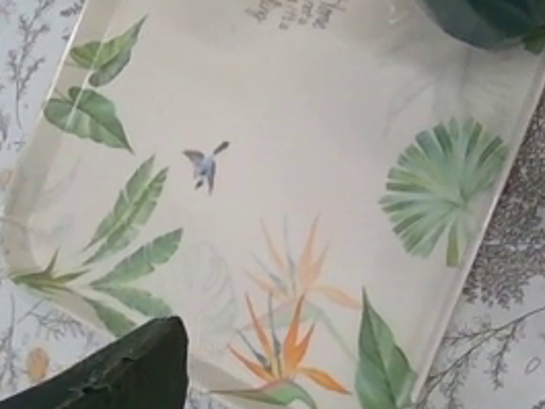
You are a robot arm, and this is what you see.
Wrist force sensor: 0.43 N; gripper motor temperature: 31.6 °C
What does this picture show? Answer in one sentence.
It shows a cream tray printed with green leaves, orange flowers and a small bird, lying on a patterned surface.
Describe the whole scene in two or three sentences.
A pale tray decorated with tropical leaves, orange bird-of-paradise flowers and a small flying bird fills most of the view. It rests on a light surface patterned with thin plant sprigs. Dark green shapes reach in at the lower left and upper right edges.
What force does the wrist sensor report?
0.43 N
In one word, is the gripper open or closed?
Open
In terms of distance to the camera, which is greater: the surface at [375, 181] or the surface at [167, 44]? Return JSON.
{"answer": "surface at [167, 44]"}
